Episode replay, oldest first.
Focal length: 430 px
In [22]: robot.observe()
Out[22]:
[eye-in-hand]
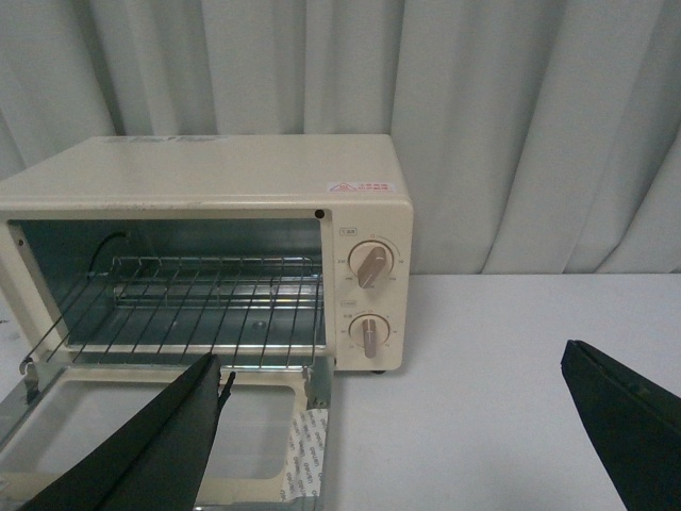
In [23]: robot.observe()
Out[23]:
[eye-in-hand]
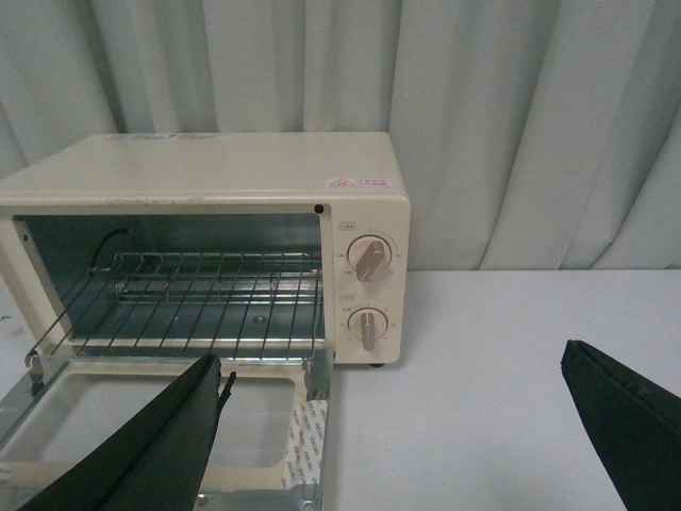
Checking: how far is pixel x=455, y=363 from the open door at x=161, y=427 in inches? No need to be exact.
16 inches
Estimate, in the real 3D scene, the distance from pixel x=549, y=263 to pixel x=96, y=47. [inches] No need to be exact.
25 inches
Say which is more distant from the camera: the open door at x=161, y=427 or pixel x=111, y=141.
pixel x=111, y=141
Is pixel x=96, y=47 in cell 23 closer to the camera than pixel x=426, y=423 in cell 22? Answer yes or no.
no
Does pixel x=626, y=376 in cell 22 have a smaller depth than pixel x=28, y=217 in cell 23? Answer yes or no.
yes
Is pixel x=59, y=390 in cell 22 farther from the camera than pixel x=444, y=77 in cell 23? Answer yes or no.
no
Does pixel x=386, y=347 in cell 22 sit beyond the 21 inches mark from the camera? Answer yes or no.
no
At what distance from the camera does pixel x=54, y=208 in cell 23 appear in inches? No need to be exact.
13 inches
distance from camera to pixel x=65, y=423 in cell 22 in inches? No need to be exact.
14 inches
